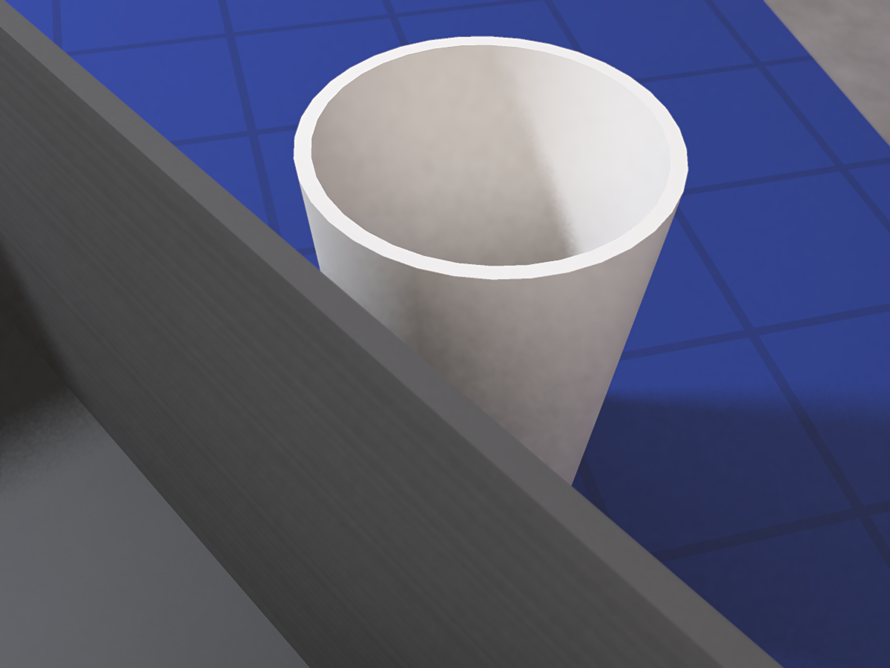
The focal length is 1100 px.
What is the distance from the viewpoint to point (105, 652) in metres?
0.228

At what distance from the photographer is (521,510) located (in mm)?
119

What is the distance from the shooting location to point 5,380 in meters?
0.278

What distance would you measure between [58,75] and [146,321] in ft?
0.152

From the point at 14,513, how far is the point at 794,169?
0.249 metres

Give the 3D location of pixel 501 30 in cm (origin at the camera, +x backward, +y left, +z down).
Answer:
(-40.0, -2.1, -11.0)

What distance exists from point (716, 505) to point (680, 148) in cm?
10.0

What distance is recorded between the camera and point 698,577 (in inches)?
9.70

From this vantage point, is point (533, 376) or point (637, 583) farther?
point (533, 376)

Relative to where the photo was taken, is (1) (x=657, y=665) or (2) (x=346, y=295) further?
(2) (x=346, y=295)

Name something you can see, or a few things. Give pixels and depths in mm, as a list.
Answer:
- cup [496,197]: 240 mm

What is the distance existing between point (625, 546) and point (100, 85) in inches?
4.16

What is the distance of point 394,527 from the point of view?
0.150 m

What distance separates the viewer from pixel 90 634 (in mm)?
231

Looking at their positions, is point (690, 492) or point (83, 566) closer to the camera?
point (83, 566)

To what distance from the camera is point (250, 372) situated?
0.165 metres

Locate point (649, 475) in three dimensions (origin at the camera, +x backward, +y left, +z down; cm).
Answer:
(-26.5, -4.9, 3.4)

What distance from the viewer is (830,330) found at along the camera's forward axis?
300 mm
